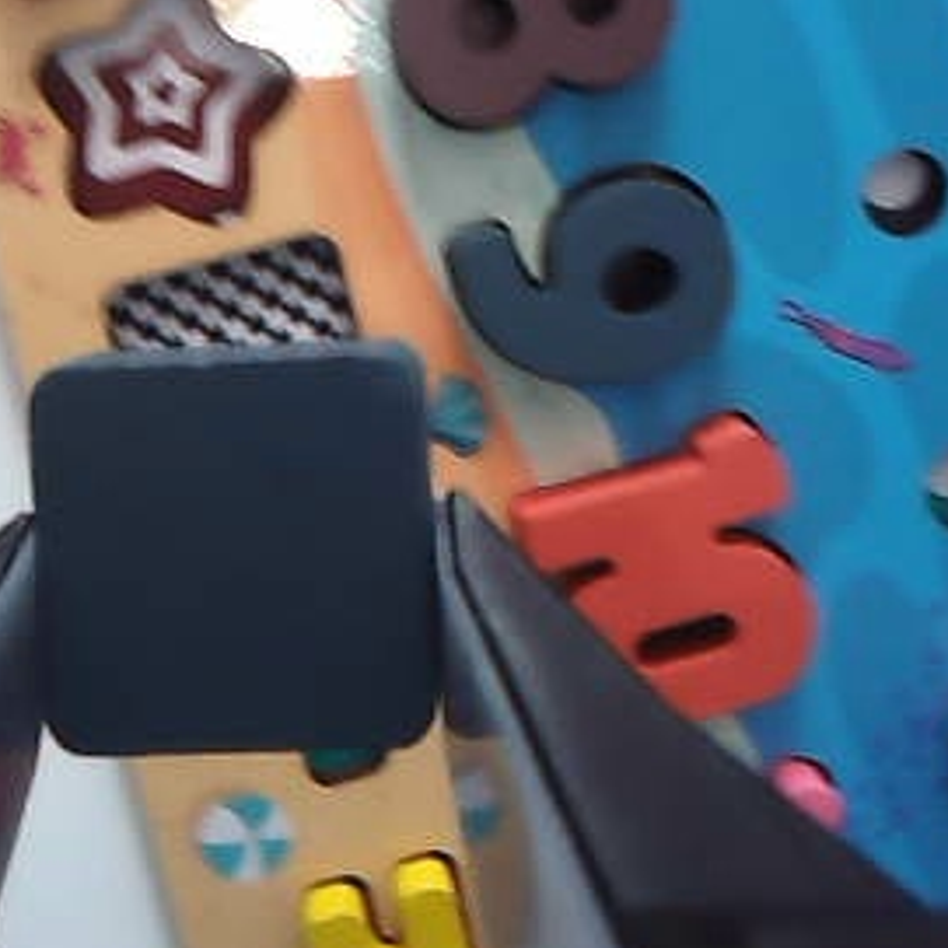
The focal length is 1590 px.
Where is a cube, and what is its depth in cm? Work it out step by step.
Location: (236, 547)
Edge pixels: (233, 353), (243, 751)
Apparent size = sqrt((243 - 233)^2 + (751 - 353)^2) = 398 px
Physical size ≈ 3.1 cm
Depth = focal length * physical size / apparent size = 1590 * 3.1 / 398 = 12.4 cm
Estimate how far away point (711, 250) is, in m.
0.210
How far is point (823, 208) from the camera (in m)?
0.217
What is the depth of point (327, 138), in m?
0.212
